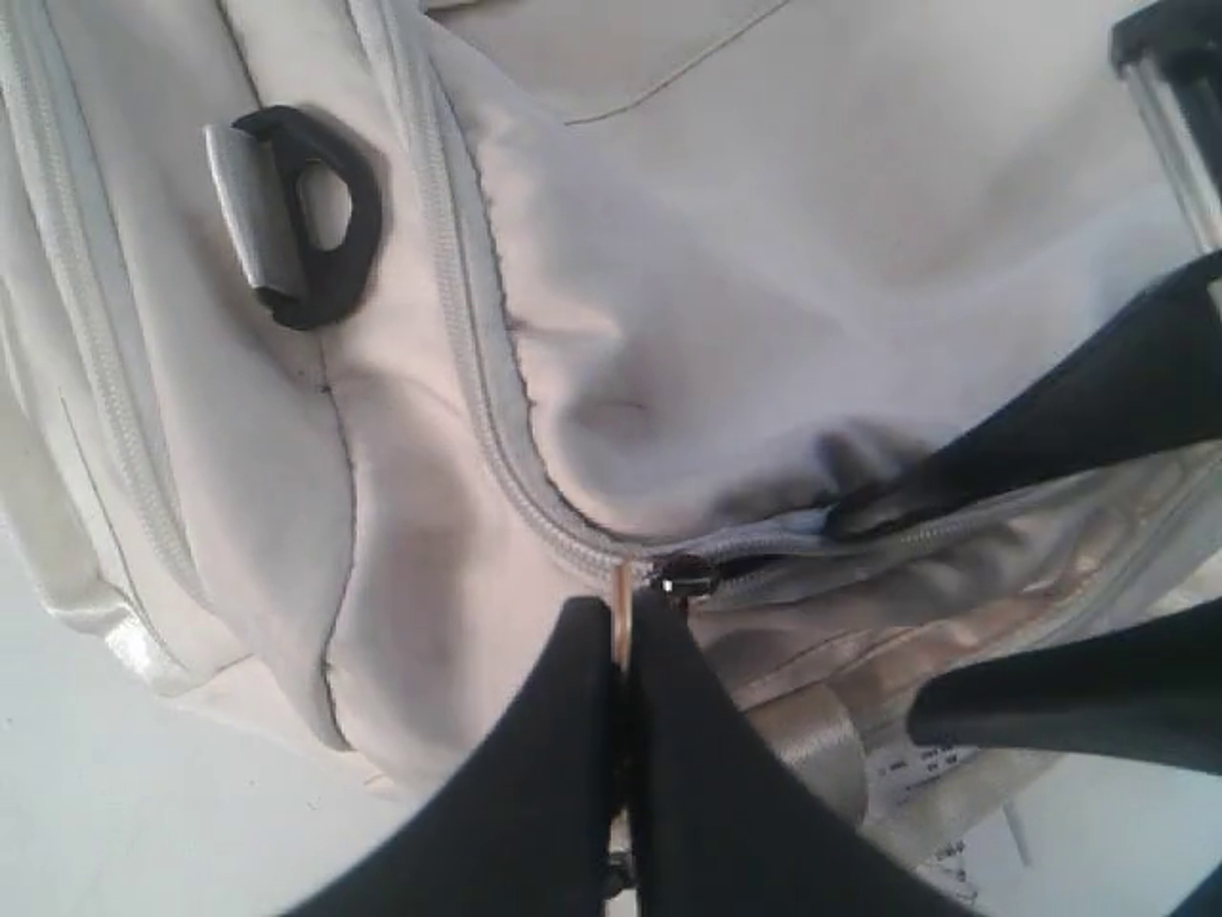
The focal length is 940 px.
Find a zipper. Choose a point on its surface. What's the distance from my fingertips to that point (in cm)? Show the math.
Where the fingertips would meet: pixel (622, 665), depth ≈ 12.0 cm
Zipper: pixel (79, 234), depth ≈ 18.9 cm
Forward = object depth − fingertip depth = 18.9 − 12.0 = 6.9 cm
Right of the fingertips ≈ -10.7 cm
Down from the fingertips ≈ -6.8 cm
Total distance = √(forward² + right² + down²) = √(6.9² + (-10.7)² + (-6.8)²) = 14.4 cm
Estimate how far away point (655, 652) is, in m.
0.10
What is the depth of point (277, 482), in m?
0.18
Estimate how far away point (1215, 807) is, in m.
0.36
